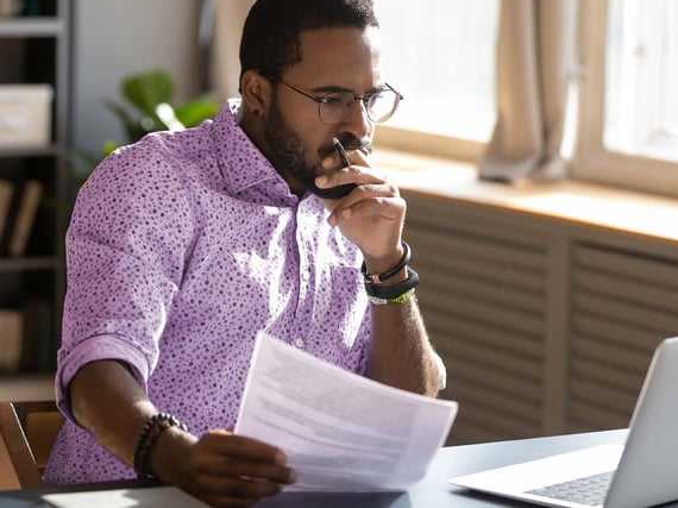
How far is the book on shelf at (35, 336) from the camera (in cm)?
698.7
